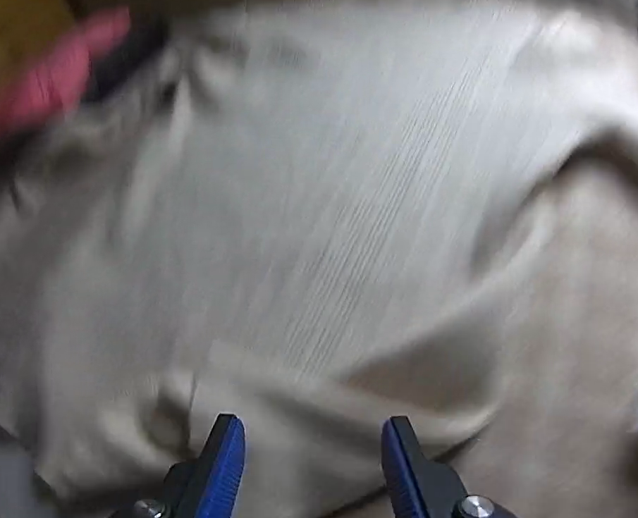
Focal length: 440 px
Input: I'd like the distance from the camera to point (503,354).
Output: about 19.6 cm
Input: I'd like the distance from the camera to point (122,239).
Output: about 31.7 cm
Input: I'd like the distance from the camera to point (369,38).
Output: about 39.3 cm
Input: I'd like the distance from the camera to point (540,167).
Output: about 25.2 cm
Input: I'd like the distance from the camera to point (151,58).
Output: about 47.9 cm
